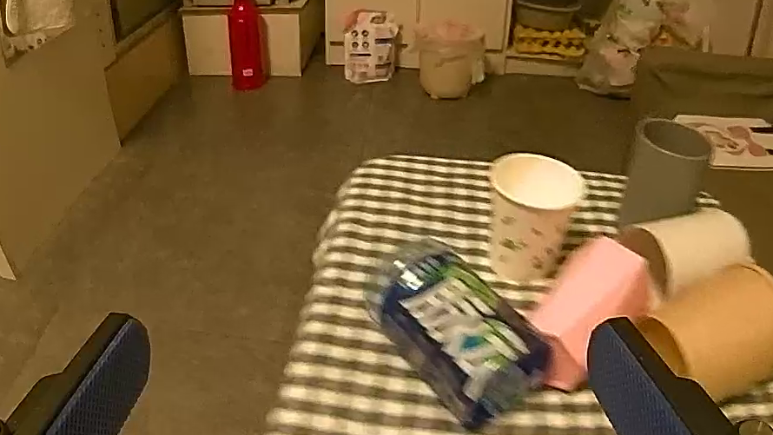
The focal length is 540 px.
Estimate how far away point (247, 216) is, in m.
1.279
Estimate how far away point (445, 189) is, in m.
0.501
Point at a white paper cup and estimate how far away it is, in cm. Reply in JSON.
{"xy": [533, 214], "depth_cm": 35.4}
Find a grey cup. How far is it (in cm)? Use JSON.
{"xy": [665, 173], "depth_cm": 37.9}
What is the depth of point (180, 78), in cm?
199.8
